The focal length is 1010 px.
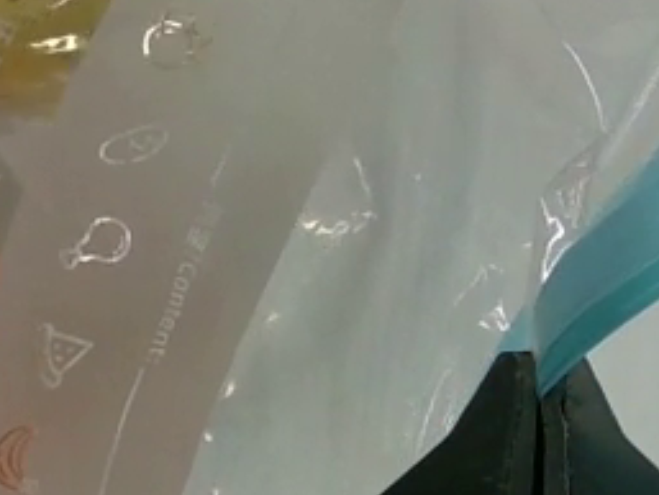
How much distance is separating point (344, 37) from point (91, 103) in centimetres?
5.8

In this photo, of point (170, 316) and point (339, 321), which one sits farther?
point (339, 321)

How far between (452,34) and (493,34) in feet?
0.040

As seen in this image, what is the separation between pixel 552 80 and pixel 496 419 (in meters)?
0.168

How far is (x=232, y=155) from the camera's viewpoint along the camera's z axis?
21.6 centimetres

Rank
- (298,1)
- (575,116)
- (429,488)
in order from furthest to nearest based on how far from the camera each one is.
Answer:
(575,116)
(298,1)
(429,488)

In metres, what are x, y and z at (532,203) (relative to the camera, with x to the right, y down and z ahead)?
(0.053, -0.012, 0.261)

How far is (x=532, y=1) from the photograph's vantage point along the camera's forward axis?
25.8cm

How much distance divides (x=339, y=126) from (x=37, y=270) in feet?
0.232

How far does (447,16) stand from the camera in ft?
0.810

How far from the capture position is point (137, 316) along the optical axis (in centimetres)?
21.1

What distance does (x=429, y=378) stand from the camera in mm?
254

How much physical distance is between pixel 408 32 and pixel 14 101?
0.302 feet

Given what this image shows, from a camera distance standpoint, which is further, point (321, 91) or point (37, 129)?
point (321, 91)

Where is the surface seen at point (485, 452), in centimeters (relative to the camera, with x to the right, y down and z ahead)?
(1.6, 2.1, 10.0)

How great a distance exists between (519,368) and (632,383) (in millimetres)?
196

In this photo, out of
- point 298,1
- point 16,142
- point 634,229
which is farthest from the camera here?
point 298,1

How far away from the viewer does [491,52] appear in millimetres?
254

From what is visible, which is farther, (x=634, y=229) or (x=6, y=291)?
(x=6, y=291)

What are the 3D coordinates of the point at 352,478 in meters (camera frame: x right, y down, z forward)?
(0.006, 0.057, 0.252)

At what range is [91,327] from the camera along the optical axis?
207 mm

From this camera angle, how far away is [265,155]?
22.0cm

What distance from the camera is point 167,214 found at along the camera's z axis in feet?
0.692
